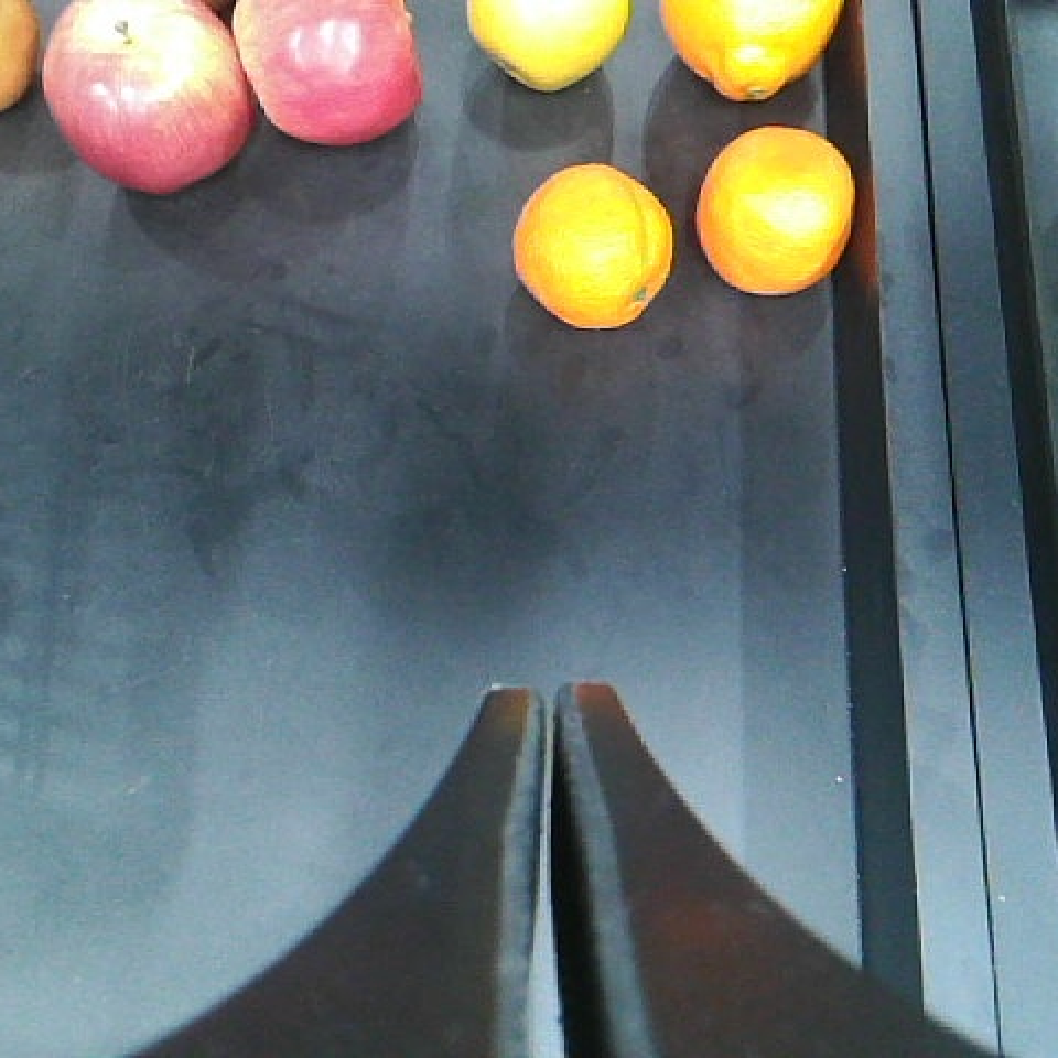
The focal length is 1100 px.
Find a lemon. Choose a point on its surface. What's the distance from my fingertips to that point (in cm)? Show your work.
Where the fingertips would meet: at (555, 770), depth ≈ 12.0 cm
Lemon: at (554, 42), depth ≈ 54.7 cm
Forward = object depth − fingertip depth = 54.7 − 12.0 = 42.7 cm
Right of the fingertips ≈ -0.1 cm
Down from the fingertips ≈ -25.4 cm
Total distance = √(forward² + right² + down²) = √(42.7² + (-0.1)² + (-25.4)²) = 49.7 cm
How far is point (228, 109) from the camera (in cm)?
53.5
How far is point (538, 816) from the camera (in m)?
0.094
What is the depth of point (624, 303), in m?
0.506
